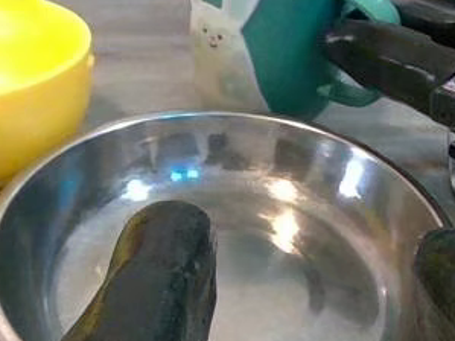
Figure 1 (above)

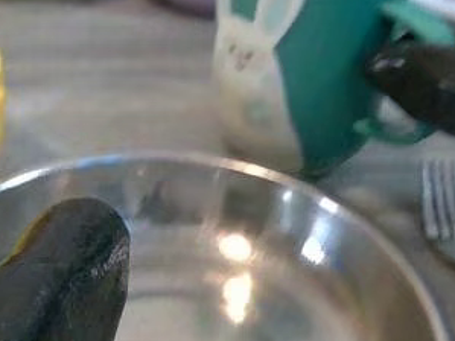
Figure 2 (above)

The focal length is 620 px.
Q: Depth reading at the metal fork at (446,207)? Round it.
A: 28 cm
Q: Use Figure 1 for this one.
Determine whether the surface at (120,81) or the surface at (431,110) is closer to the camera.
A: The surface at (431,110)
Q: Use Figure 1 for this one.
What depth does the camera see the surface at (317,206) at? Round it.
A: 26 cm
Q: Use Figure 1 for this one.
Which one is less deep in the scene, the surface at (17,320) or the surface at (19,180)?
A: The surface at (17,320)
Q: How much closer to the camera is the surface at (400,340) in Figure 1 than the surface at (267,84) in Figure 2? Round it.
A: 4 cm
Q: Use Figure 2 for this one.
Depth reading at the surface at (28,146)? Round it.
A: 29 cm
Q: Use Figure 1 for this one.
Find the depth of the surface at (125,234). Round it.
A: 10 cm
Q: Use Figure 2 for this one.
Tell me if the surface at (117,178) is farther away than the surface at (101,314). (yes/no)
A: Yes
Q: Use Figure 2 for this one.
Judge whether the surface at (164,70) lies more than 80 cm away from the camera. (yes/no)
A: No
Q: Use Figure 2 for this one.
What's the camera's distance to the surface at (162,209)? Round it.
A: 23 cm
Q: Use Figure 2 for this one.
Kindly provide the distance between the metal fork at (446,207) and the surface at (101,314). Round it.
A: 22 cm
